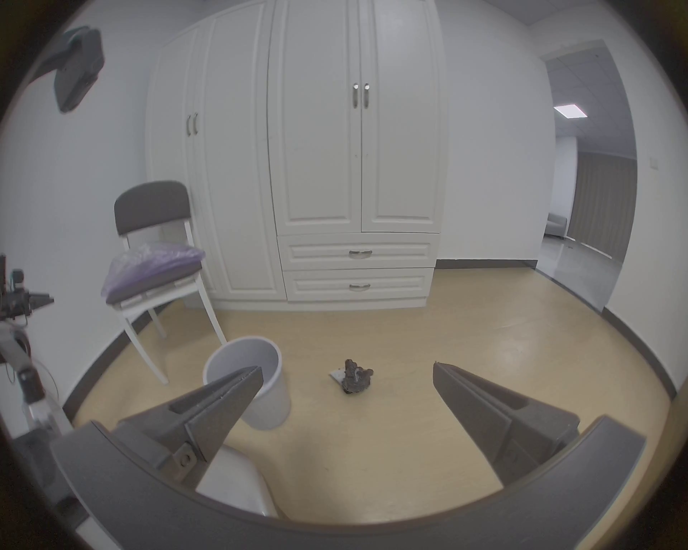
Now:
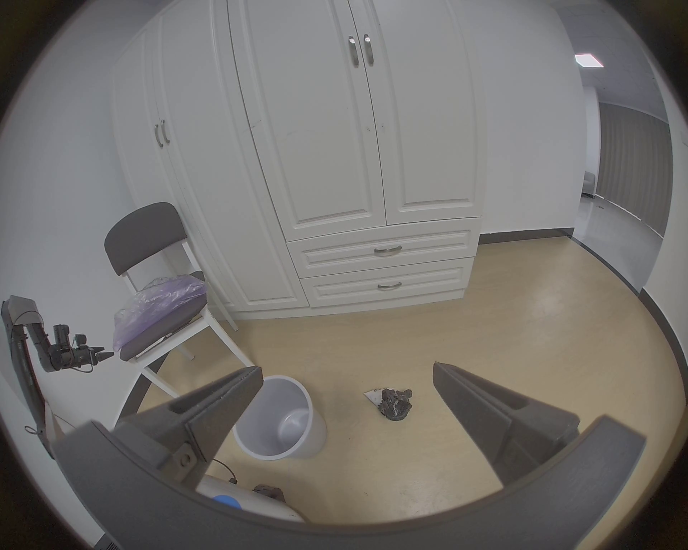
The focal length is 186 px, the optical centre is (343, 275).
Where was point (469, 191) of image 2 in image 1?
[430, 211]
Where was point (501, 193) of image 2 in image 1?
[467, 224]
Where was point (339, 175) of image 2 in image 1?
[329, 187]
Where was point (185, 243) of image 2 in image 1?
[187, 222]
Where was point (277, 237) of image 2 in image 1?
[270, 231]
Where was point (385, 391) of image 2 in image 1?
[348, 360]
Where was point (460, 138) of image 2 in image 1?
[425, 169]
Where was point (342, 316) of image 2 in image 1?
[315, 313]
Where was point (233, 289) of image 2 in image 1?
[219, 275]
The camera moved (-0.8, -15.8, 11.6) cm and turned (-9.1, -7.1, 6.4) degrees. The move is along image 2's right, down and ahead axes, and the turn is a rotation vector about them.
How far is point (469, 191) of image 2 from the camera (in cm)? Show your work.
Match in image 1: (430, 211)
Lens distortion: too large to triangulate
Depth ≈ 57.1 cm
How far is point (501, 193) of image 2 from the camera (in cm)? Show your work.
Match in image 1: (467, 224)
Lens distortion: too large to triangulate
Depth ≈ 102.7 cm
